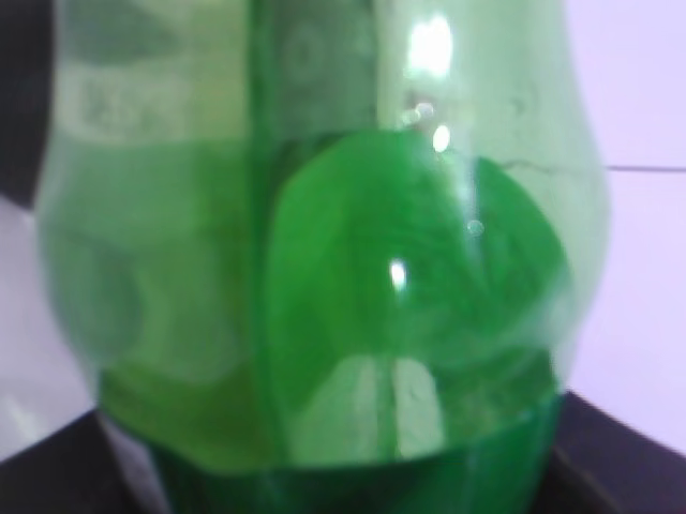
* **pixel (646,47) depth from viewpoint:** 30.8 cm.
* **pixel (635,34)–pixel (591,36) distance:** 2.4 cm.
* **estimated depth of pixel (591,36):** 31.4 cm.
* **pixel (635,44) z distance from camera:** 31.1 cm.
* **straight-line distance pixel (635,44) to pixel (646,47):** 0.7 cm.
